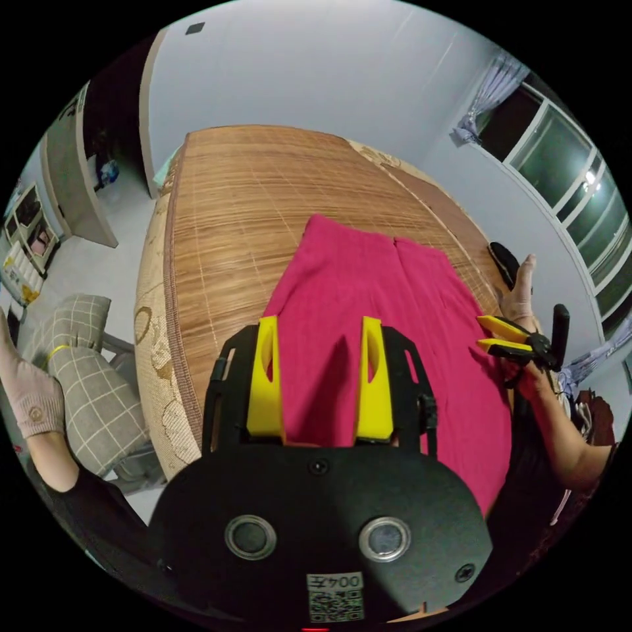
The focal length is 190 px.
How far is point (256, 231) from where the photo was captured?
38.2 cm

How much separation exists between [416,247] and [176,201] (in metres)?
0.738

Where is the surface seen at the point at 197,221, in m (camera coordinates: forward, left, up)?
(0.344, 0.286, 0.236)

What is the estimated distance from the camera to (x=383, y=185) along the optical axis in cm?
79.0

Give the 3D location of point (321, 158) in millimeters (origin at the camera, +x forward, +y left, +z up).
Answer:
(748, -12, 848)

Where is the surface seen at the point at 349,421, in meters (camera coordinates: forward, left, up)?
(0.270, -0.048, -0.160)

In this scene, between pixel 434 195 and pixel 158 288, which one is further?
pixel 434 195

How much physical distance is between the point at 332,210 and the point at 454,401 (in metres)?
0.627

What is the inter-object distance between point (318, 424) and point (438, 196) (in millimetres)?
1857

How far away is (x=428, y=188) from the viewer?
46.98 inches

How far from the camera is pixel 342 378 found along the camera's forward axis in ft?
0.982

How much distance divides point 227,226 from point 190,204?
0.158 m

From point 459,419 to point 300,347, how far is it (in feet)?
1.371

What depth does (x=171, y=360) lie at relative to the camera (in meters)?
0.227

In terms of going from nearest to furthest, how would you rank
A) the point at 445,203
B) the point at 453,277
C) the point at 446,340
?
1. the point at 446,340
2. the point at 453,277
3. the point at 445,203

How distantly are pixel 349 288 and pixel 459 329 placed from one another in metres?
0.373

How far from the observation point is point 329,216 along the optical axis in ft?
1.608

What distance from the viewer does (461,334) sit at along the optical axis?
452mm

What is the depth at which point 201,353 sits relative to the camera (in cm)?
24.6

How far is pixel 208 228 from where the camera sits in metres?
0.346

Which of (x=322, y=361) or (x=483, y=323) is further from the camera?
(x=483, y=323)

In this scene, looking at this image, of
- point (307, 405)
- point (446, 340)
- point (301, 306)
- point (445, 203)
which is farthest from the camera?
point (445, 203)

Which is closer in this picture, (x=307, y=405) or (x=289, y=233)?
(x=307, y=405)
